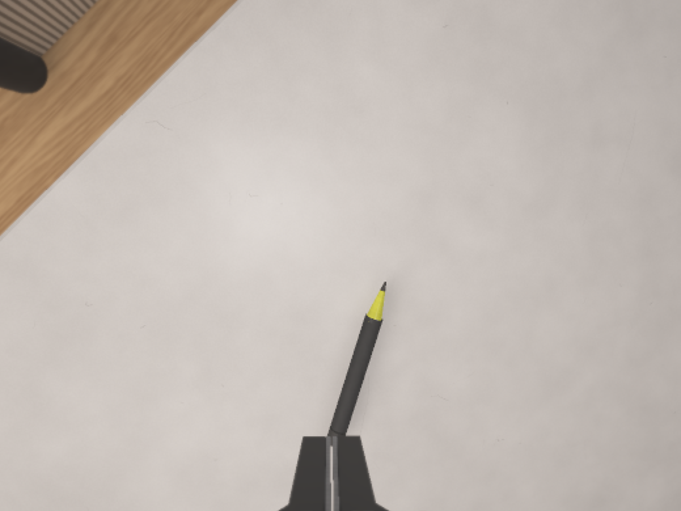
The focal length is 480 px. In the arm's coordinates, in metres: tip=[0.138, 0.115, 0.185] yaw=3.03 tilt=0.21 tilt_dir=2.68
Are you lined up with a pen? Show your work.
Pen: pixel (358, 367)
Going straight down, the gripper lands at: (295, 353)
Error right in the image ≈ 0.031 m
Error up in the image ≈ -0.008 m
Image right, in the arm's axes = (cos(yaw), sin(yaw)) = (cos(3.03), sin(3.03)) = (-0.994, 0.111)
Image up, in the arm's axes = (-sin(yaw), cos(yaw)) = (-0.111, -0.994)
Move = error right * image right + error up * image up = 0.031 * (-0.994, 0.111) + (-0.008) * (-0.111, -0.994) = (-0.030, 0.011) m
Goal = tip + move = (0.138, 0.115) + (-0.030, 0.011) = (0.108, 0.126) m
Length of the move = sqrt((-0.030)^2 + 0.011^2) = 0.032 m
Lined up (within 0.02 m)? 0.032 >= 0.02, so no
